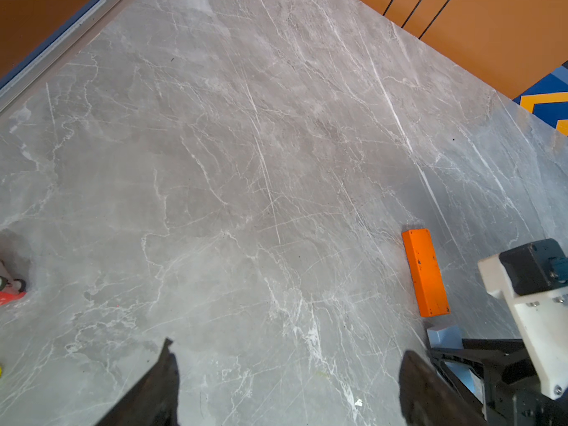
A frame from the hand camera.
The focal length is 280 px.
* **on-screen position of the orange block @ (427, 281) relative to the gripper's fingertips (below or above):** above
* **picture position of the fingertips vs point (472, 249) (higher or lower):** lower
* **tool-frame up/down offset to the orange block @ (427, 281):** down: 4.7 in
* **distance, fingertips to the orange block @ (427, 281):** 10.3 in
